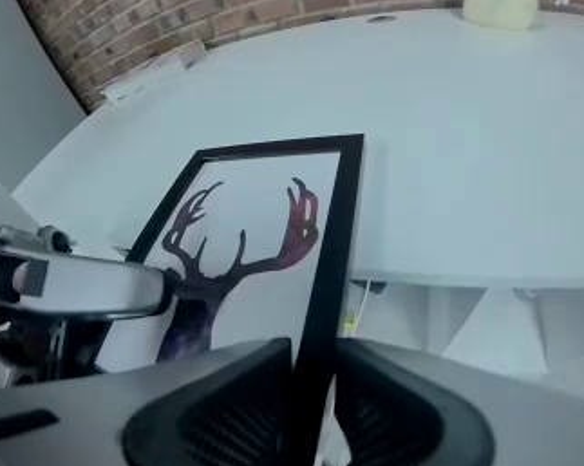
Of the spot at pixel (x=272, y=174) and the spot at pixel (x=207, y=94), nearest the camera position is the spot at pixel (x=272, y=174).
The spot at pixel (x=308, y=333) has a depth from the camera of 0.128 meters.
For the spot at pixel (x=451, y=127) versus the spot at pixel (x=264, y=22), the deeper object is the spot at pixel (x=264, y=22).
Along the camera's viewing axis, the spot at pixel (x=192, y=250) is 0.166 meters out.
